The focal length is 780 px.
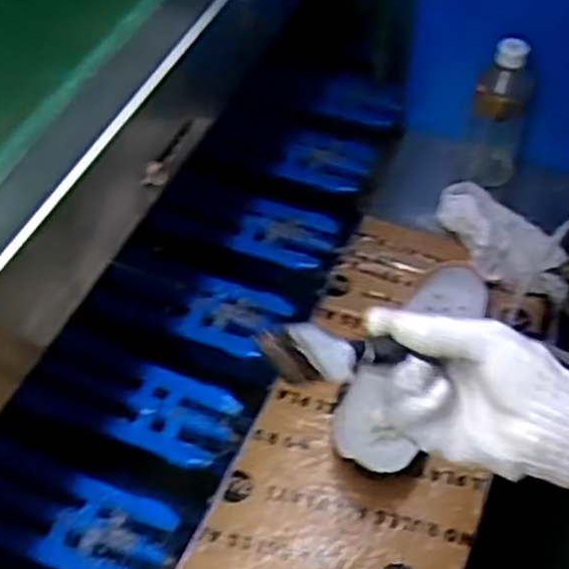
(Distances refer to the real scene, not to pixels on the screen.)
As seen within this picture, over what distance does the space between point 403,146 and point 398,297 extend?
21.2 cm

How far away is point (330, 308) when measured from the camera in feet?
2.672

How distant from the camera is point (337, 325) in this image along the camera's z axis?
2.637 ft

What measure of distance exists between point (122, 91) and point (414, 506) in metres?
0.439

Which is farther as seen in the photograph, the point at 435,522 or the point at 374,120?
the point at 374,120

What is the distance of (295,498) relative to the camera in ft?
2.316

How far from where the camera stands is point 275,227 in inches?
36.17

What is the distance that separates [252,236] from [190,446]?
0.868 ft

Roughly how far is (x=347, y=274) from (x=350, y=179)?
156mm

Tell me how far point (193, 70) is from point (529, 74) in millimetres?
374

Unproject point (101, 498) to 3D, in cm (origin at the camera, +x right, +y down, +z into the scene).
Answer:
(-17.3, 20.5, 74.7)

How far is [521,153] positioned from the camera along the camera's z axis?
883mm

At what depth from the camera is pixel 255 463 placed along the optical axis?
72.7 centimetres

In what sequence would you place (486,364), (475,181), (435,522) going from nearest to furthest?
(486,364) < (435,522) < (475,181)

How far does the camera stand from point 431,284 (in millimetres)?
795

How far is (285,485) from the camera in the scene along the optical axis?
713 mm

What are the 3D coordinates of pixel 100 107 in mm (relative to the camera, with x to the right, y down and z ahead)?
(-101, -97, 454)

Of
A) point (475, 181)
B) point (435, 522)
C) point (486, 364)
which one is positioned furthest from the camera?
point (475, 181)

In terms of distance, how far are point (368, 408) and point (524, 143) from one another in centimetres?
36.9

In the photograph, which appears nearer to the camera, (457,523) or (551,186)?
(457,523)

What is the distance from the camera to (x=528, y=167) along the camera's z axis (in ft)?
2.945

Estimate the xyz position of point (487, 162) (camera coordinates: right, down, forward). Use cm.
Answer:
(23.2, -13.8, 89.3)
